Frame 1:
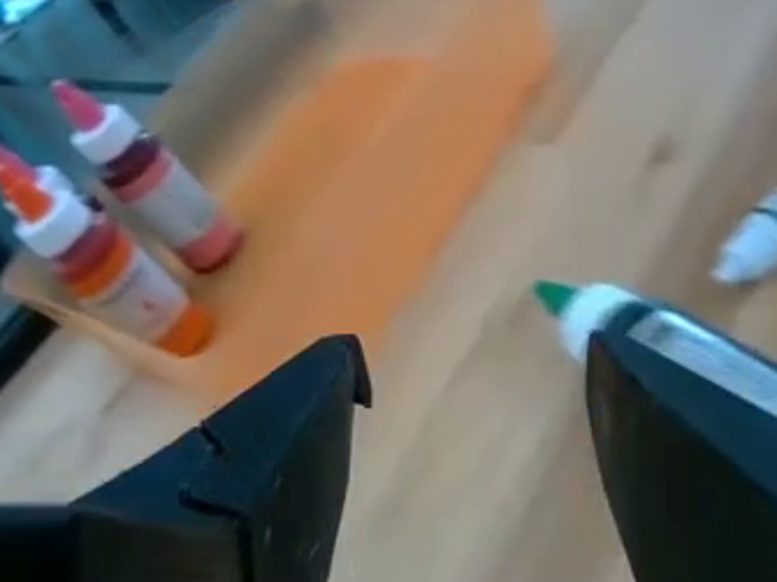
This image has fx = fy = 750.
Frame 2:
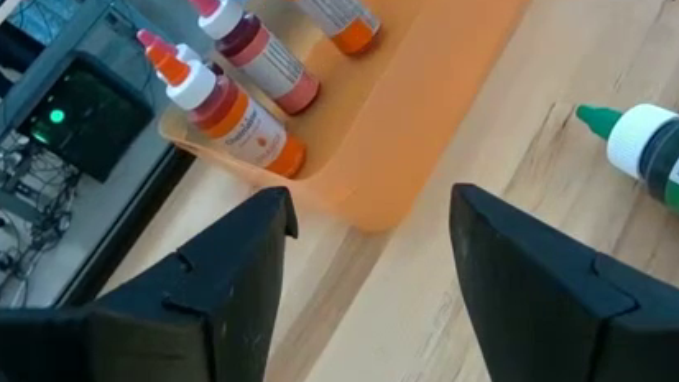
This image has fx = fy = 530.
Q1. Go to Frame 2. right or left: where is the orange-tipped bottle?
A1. left

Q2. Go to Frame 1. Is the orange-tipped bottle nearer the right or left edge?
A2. left

